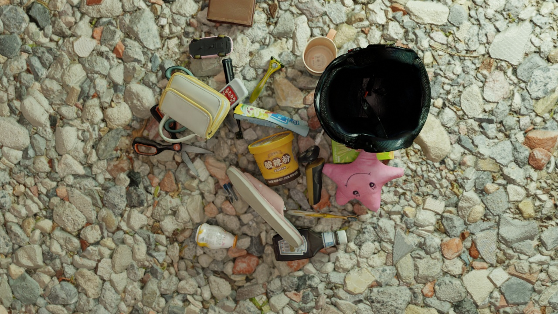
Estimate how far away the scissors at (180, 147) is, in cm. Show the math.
Edges: (134, 138), (199, 175)
Real size across the line of sight ≈ 20.3 cm
Size in the image = √((199 - 134)² + (175 - 138)²) = 75 px
Focal length ≈ 400 px
Distance from the camera = focal length · real size / size in the image = 400 · 20.3 / 75 = 108.3 cm
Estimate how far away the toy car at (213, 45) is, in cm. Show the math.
Edges: (188, 48), (233, 44)
Real size across the line of sight ≈ 11.5 cm
Size in the image = √((233 - 188)² + (48 - 44)²) = 45 px
Distance from the camera = focal length · real size / size in the image = 400 · 11.5 / 45 = 102.2 cm
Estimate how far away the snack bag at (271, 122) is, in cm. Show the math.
Edges: (234, 110), (309, 129)
Real size across the line of sight ≈ 19.6 cm
Size in the image = √((309 - 234)² + (129 - 110)²) = 77 px
Distance from the camera = focal length · real size / size in the image = 400 · 19.6 / 77 = 101.8 cm
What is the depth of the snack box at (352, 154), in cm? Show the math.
Edges: (331, 147), (393, 158)
Real size across the line of sight ≈ 16.4 cm
Size in the image = √((393 - 331)² + (158 - 147)²) = 63 px
Distance from the camera = focal length · real size / size in the image = 400 · 16.4 / 63 = 104.1 cm
